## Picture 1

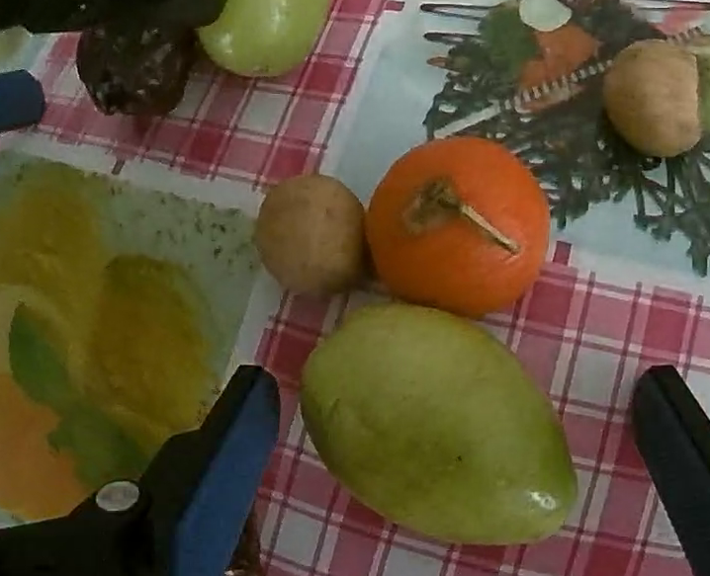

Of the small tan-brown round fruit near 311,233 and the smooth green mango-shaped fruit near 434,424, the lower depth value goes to the smooth green mango-shaped fruit.
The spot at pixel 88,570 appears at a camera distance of sixty-seven millimetres.
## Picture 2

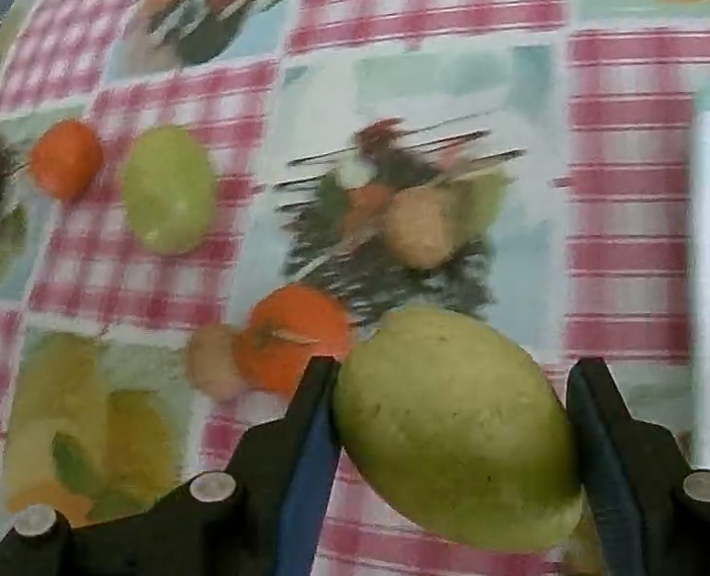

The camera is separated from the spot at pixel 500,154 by two hundred three millimetres.
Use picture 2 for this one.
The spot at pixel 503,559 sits one hundred sixty-three millimetres from the camera.
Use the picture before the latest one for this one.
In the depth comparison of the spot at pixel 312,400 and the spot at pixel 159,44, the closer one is the spot at pixel 312,400.
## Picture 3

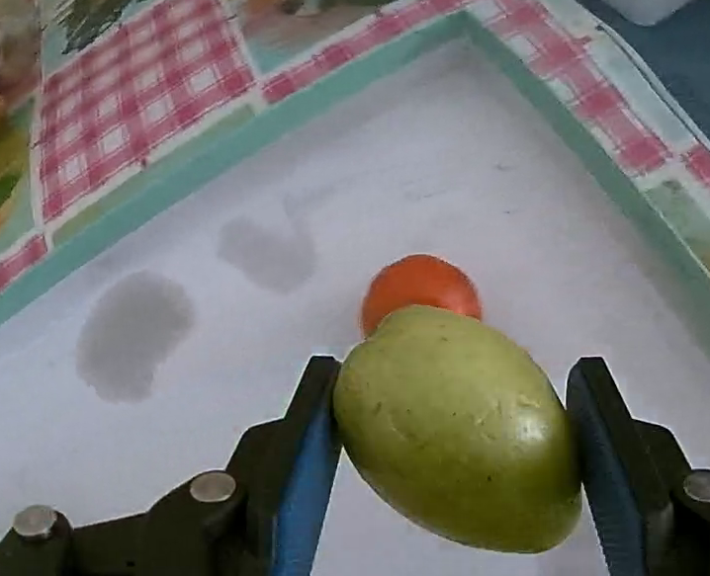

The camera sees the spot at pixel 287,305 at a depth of two hundred fifteen millimetres.
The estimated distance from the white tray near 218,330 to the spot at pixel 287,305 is twenty-nine millimetres.
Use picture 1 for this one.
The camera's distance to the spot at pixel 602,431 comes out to one hundred sixteen millimetres.
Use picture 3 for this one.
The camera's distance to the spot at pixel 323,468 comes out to one hundred two millimetres.
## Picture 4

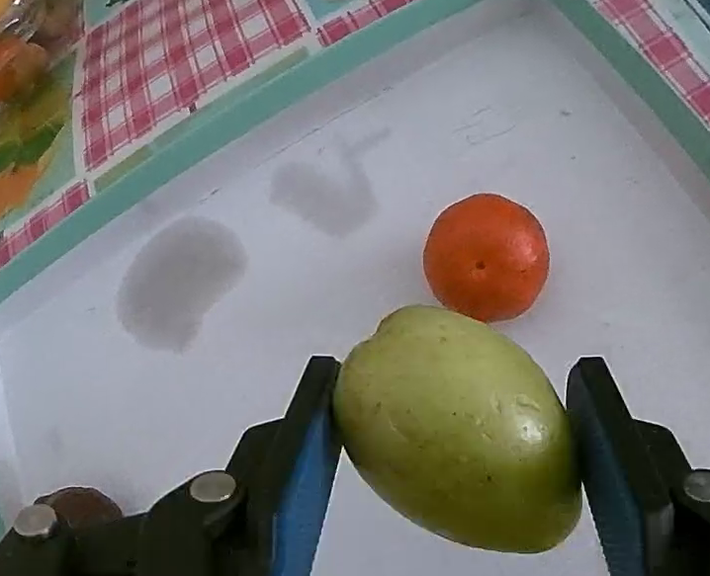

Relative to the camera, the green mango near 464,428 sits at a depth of ninety-six millimetres.
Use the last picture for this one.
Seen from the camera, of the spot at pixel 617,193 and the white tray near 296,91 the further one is the white tray near 296,91.
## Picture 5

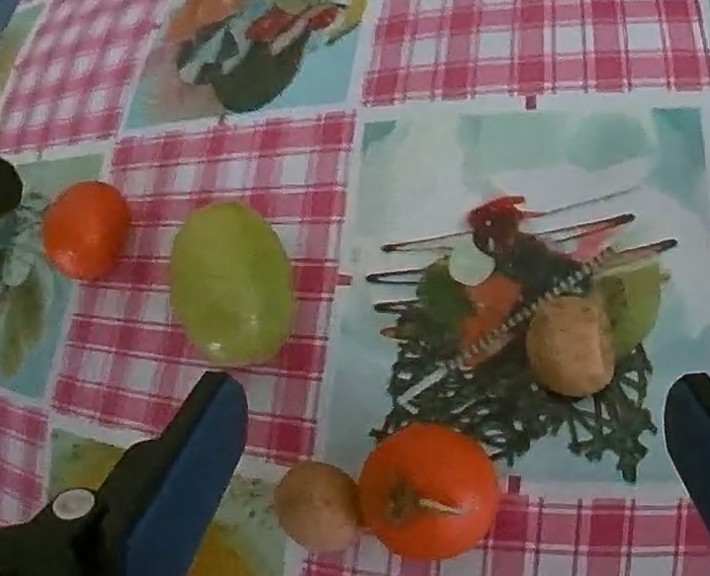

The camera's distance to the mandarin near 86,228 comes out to two hundred fifteen millimetres.
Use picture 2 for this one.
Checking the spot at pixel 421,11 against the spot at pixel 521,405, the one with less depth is the spot at pixel 521,405.
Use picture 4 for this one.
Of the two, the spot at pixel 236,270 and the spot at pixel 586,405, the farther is the spot at pixel 236,270.
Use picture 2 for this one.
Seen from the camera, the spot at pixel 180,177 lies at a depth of two hundred nineteen millimetres.
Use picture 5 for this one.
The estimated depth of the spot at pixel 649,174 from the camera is one hundred sixty-five millimetres.
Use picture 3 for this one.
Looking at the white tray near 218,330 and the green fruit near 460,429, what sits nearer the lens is the green fruit.
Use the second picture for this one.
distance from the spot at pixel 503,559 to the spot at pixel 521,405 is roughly ninety millimetres
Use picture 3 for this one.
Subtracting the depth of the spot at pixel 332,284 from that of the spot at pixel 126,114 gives sixty millimetres.
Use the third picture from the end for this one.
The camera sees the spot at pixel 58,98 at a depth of three hundred six millimetres.
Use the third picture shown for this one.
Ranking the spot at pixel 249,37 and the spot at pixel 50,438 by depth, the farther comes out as the spot at pixel 249,37.
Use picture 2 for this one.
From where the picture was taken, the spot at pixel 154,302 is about two hundred forty-one millimetres away.
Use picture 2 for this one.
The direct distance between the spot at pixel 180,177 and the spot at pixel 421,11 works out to one hundred eighteen millimetres.
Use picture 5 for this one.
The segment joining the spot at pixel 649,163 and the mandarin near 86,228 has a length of one hundred ninety-nine millimetres.
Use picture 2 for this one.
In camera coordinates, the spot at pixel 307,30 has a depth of two hundred fifty-three millimetres.
